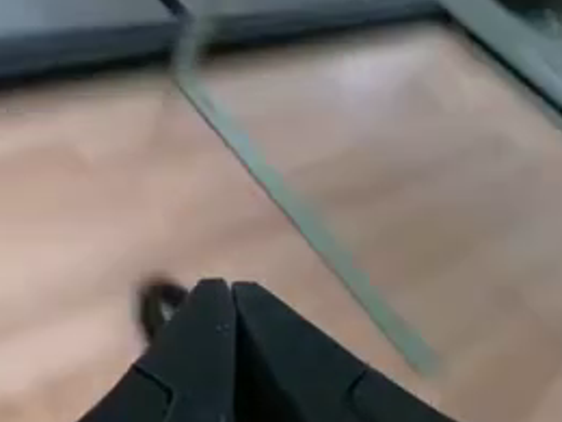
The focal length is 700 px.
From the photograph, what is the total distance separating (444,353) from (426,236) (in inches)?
3.18

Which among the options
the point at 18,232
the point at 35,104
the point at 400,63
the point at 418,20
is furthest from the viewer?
the point at 418,20

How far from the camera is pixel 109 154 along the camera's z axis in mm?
359

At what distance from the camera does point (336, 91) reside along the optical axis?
49.2 centimetres

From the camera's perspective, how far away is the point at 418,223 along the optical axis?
43.0cm

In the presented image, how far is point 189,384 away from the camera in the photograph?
7.1cm

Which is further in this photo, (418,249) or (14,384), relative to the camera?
(418,249)

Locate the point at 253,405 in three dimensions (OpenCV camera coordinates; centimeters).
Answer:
(-0.3, 2.3, 8.3)

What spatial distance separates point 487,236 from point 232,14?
21.5 cm

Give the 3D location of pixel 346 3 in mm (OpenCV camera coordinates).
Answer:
(49, -159, 548)

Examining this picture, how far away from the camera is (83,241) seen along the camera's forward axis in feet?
1.031

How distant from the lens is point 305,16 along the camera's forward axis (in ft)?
1.659

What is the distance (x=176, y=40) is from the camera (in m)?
0.422

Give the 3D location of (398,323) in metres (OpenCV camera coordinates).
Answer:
(0.057, 0.056, 0.365)

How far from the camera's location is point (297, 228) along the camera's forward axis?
15.06 inches

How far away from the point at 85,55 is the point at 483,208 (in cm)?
26.6

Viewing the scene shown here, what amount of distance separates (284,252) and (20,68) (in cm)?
16.9

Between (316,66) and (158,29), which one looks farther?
(316,66)

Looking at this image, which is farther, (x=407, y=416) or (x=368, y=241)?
(x=368, y=241)

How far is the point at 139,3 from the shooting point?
198.5 centimetres

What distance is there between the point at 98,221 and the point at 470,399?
19.6 cm

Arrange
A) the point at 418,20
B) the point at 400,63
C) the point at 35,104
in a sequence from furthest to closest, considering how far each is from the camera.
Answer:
the point at 418,20
the point at 400,63
the point at 35,104

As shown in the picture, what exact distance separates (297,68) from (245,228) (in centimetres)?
17.1
